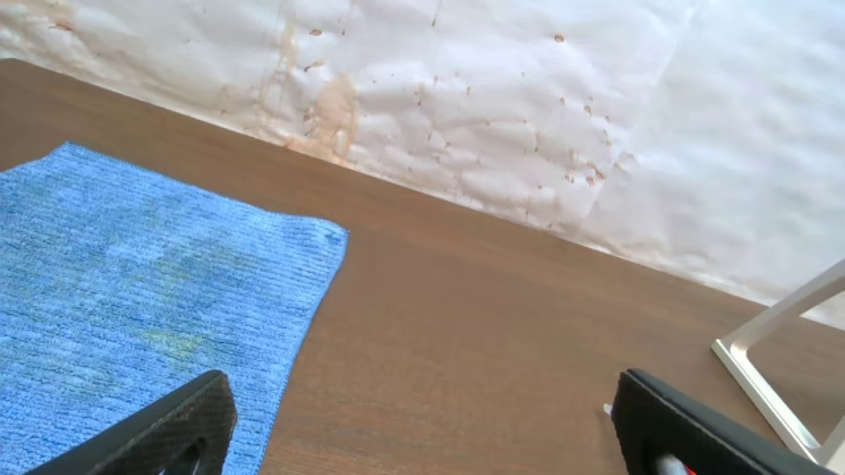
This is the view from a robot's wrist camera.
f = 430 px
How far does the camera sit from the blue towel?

Approx. 30.6 cm.

